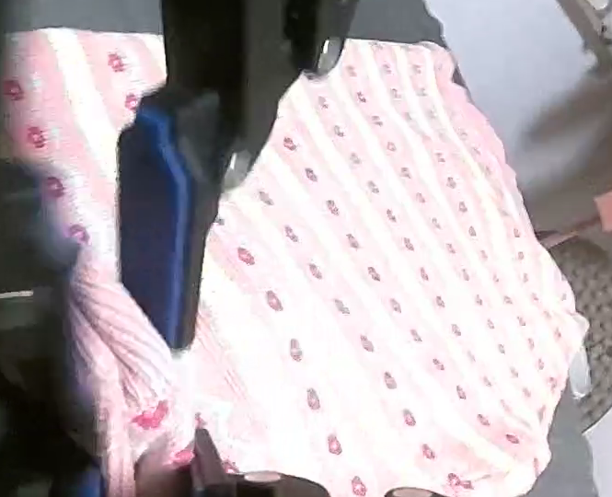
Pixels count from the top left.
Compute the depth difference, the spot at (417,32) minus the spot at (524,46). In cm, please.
-57.8 centimeters
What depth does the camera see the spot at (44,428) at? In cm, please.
16.4 centimeters
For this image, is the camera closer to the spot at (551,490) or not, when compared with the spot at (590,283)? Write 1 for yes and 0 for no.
1
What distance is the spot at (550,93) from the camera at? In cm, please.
131.1 centimeters
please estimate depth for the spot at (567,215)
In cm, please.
163.4 centimeters
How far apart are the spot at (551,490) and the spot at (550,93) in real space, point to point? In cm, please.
107.2 centimeters
